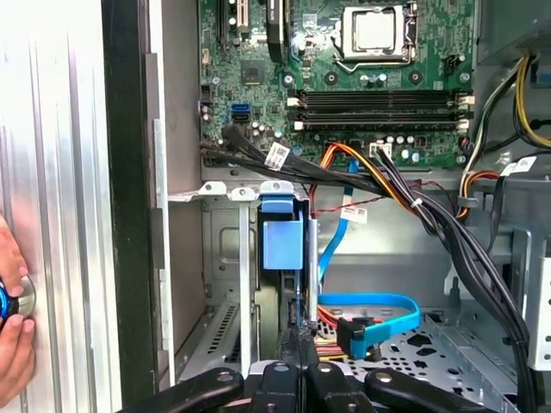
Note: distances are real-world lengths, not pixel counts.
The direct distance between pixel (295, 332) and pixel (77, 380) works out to 33.2 cm.
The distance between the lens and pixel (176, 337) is 24.2 cm.
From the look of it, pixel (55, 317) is 36.5 cm from the camera.
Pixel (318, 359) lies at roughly 12.7 cm from the camera.
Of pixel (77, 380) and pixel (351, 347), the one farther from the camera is pixel (77, 380).
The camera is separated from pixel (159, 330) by 17.9 cm.
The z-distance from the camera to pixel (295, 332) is 16.2 cm.
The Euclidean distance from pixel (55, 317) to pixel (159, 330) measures 26.2 cm.
